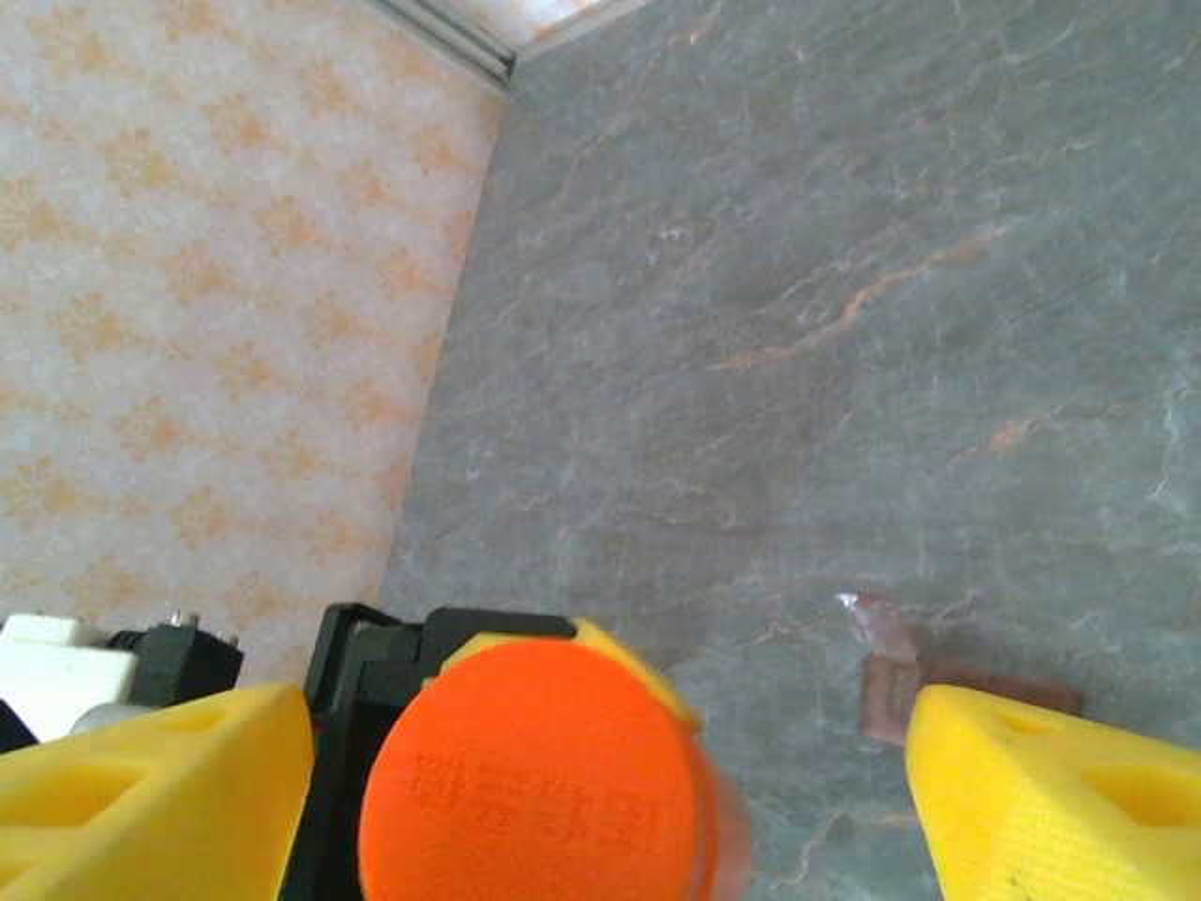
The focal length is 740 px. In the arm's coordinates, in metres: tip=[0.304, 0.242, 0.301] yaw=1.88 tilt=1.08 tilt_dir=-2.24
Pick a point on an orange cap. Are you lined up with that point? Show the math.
Orange cap: pixel (526, 798)
Spot straight below the gripper: (1150, 719)
Gap right in the picture ≈ -0.021 m
Gap up in the picture ≈ -0.011 m
Picture right, in the arm's axes = (cos(yaw), sin(yaw)) = (cos(1.88), sin(1.88)) = (-0.304, 0.953)
Picture up, in the arm's axes = (-sin(yaw), cos(yaw)) = (-0.953, -0.304)
Move = gap right × picture right + gap up × picture up = -0.021 × (-0.304, 0.953) + (-0.011) × (-0.953, -0.304) = (0.017, -0.017) m
Goal = tip + move = (0.304, 0.242) + (0.017, -0.017) = (0.321, 0.225) m
Distance to move = √(0.017² + (-0.017)²) = 0.024 m
Lined up (within 0.02 m)? 0.024 ≥ 0.02, so no
